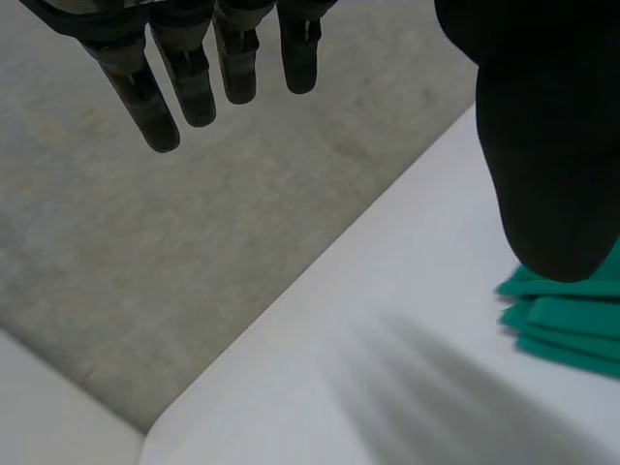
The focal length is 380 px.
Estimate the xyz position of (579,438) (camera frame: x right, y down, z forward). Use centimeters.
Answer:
(13.3, 10.0, 18.7)

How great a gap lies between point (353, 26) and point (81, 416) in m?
0.763

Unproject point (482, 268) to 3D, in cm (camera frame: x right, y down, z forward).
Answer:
(15.0, 2.9, 33.0)

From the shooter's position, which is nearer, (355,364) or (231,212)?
(355,364)

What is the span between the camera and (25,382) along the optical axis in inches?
20.92

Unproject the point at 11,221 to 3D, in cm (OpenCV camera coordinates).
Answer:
(-44.9, -2.2, 56.4)

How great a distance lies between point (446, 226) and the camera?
0.432 meters

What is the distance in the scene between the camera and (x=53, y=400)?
0.546m

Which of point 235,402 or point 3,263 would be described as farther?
point 3,263

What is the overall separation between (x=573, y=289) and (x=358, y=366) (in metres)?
0.185

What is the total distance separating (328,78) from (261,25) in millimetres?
139

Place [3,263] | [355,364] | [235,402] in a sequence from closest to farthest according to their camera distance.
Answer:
[355,364] < [235,402] < [3,263]

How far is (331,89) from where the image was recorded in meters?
0.657

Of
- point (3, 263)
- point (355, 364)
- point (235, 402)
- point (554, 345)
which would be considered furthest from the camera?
point (3, 263)

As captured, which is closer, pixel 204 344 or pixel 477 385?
pixel 477 385

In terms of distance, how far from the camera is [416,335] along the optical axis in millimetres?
326

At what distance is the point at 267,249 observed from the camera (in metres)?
0.663

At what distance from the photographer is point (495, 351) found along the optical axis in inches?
10.18

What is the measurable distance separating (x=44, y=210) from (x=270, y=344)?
0.400 m

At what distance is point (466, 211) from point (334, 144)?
31.0 cm

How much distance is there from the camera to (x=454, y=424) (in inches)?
9.39

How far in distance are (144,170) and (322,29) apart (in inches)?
14.88

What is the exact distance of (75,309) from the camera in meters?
0.600
